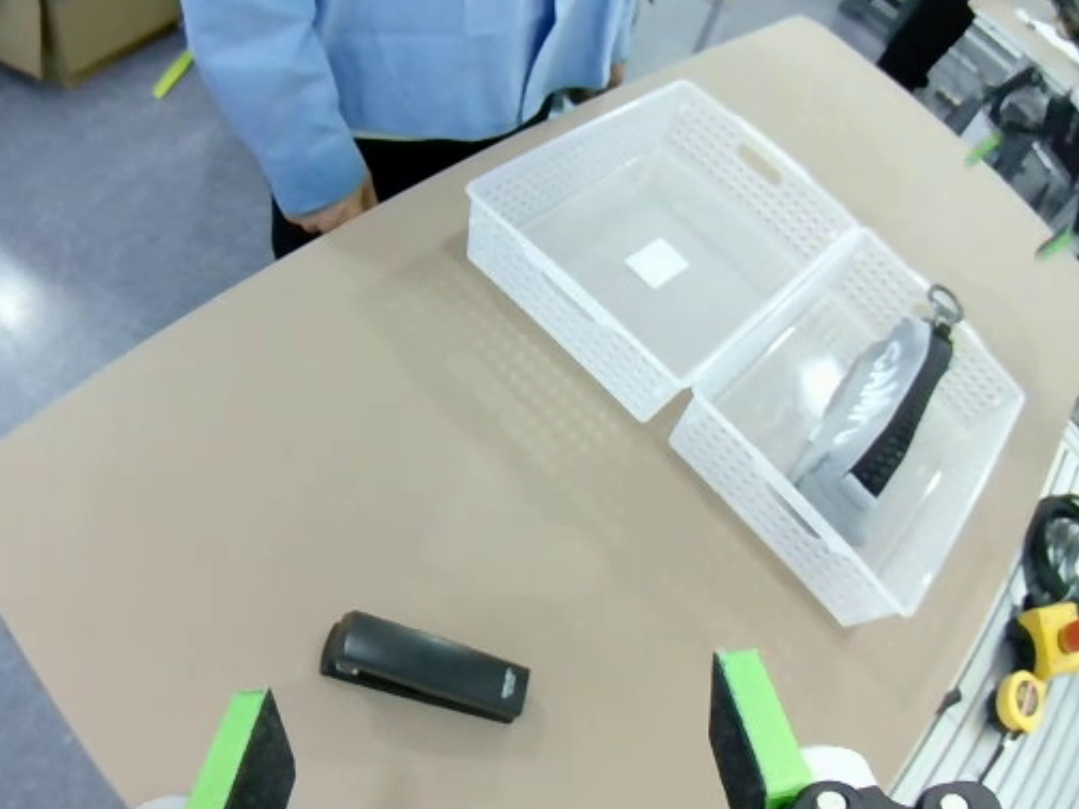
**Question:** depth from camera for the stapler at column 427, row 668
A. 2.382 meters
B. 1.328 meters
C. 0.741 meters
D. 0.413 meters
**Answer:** D

